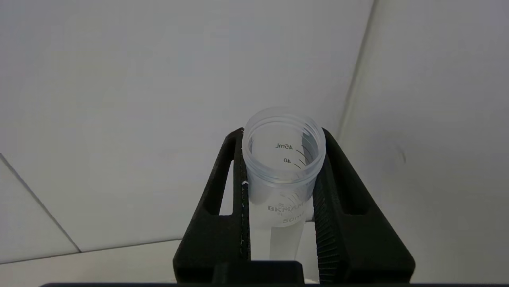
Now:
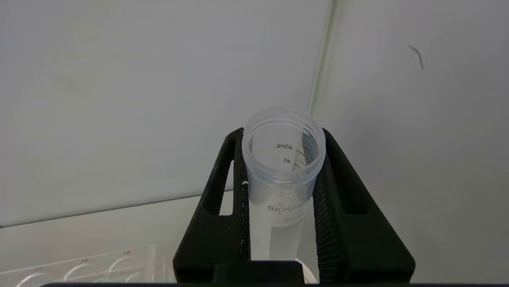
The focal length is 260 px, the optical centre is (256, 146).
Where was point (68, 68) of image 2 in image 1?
[168, 144]
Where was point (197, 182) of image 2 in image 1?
hidden
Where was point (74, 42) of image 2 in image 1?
[177, 129]
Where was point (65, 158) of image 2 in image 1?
[146, 202]
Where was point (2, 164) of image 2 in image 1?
[104, 204]
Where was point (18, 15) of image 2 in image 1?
[150, 116]
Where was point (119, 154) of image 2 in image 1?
[185, 199]
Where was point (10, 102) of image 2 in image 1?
[125, 164]
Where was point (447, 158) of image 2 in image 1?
[424, 222]
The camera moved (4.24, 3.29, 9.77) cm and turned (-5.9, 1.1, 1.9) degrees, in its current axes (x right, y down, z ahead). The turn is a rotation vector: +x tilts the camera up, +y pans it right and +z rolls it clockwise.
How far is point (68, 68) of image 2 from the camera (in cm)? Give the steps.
Same point in image 1: (168, 144)
Lens distortion: small
Corrected for the turn = (168, 144) rotated by (5.9, -1.1, -1.9) degrees = (161, 120)
Parallax in x = 161 - 68 = 93 px
Pixels from centre = 161 - 256 = -95 px
Depth = (focal length × move right - pixels from centre × move ahead) / parallax = (260 × 4.24 - (-95) × 9.77) / 93 = (1102.4 - (-928.15)) / 93 = 2030.55 / 93 = 21.8 cm
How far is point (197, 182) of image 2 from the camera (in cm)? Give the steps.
Same point in image 1: hidden, so can't triangulate
Estimated depth ≈ 35.5 cm
